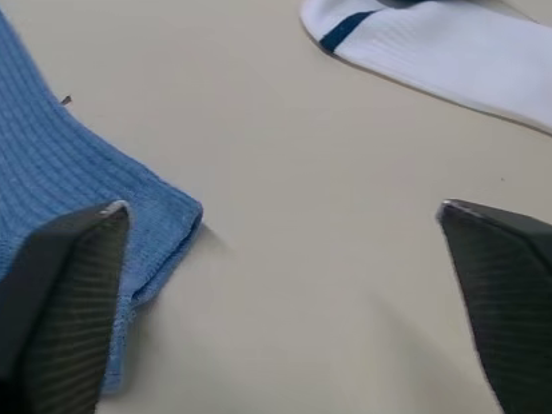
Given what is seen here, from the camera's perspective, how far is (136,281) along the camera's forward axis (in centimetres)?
15.0

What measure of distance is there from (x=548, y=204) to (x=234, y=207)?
0.118 m

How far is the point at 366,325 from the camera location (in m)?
0.159

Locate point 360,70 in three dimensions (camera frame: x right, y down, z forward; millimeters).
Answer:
(37, -61, 230)

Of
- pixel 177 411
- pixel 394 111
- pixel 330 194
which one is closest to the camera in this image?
pixel 177 411

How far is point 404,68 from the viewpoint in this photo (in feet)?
0.756

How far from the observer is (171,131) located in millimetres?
191

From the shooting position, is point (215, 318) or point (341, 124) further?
point (341, 124)

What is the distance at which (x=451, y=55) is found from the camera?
0.787ft

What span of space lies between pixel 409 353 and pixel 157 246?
7.9 cm

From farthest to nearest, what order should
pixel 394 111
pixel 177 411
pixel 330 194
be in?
1. pixel 394 111
2. pixel 330 194
3. pixel 177 411

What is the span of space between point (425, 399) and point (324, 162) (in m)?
0.086

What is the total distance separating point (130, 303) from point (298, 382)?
5.1 cm

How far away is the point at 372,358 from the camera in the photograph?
0.153 m

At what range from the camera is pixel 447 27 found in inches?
9.91

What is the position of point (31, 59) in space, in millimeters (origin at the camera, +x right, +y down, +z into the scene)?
(-95, -57, 194)

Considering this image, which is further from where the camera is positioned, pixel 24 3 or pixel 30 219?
pixel 24 3

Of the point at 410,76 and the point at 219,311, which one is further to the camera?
the point at 410,76

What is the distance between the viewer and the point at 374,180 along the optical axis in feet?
0.633

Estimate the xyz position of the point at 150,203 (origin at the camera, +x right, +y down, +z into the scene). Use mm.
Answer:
(-39, -1, 162)

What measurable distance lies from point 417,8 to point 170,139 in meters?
0.145

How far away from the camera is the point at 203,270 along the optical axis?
16.0 cm

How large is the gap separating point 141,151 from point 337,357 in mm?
95
